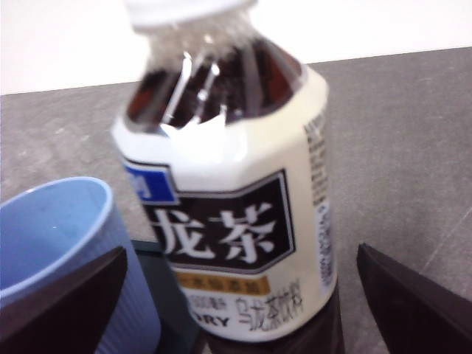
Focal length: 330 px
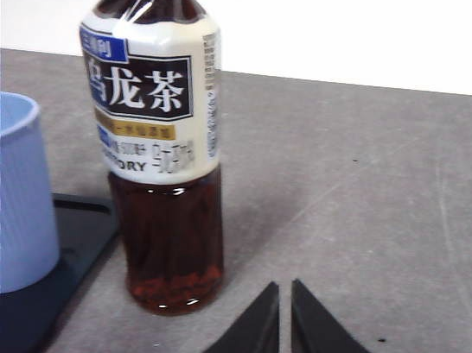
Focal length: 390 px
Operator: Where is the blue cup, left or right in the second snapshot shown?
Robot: left
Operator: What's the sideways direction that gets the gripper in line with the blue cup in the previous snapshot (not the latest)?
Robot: left
